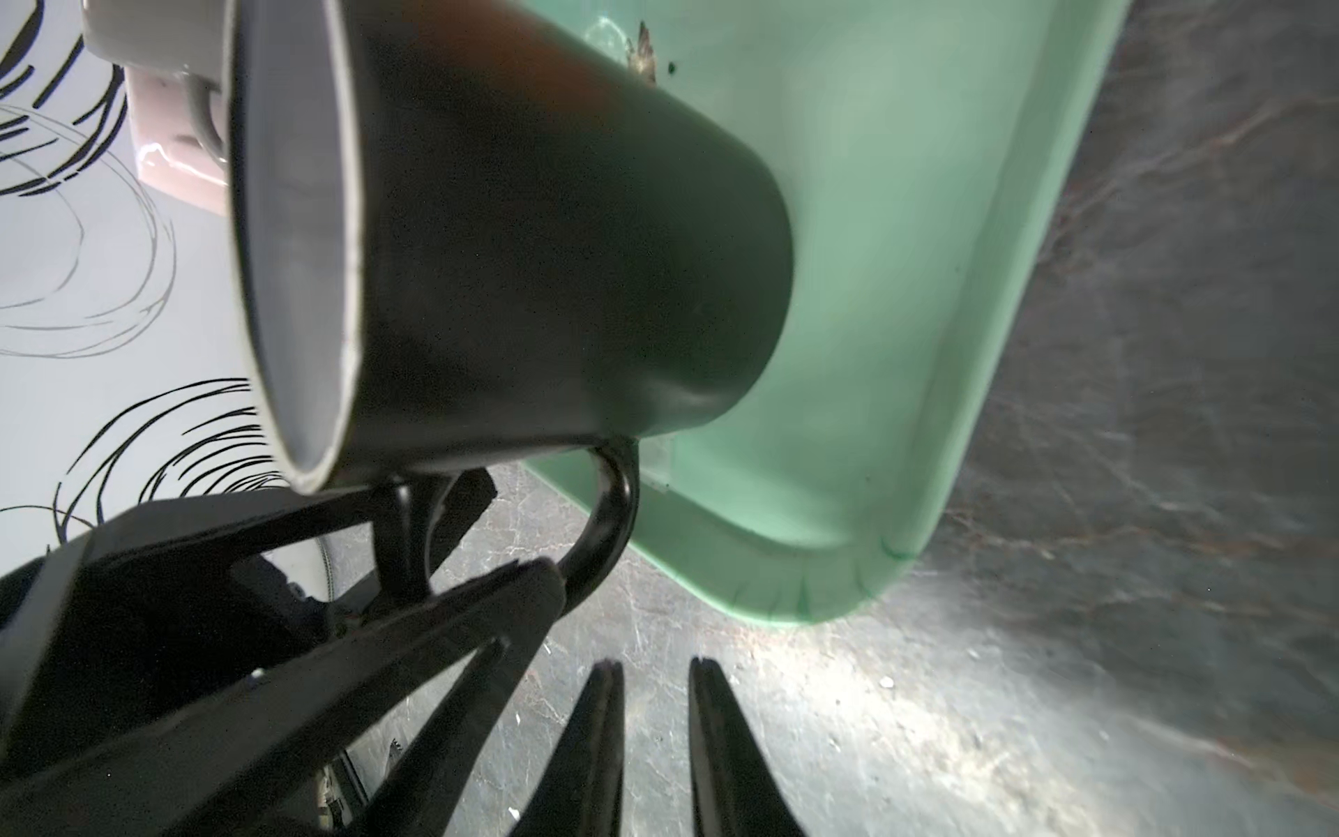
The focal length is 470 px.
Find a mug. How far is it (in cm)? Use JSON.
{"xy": [513, 239], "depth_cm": 6.5}
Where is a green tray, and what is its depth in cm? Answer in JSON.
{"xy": [909, 111], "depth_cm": 9.7}
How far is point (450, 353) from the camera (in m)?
0.064
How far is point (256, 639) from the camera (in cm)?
11.6
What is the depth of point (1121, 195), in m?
0.080
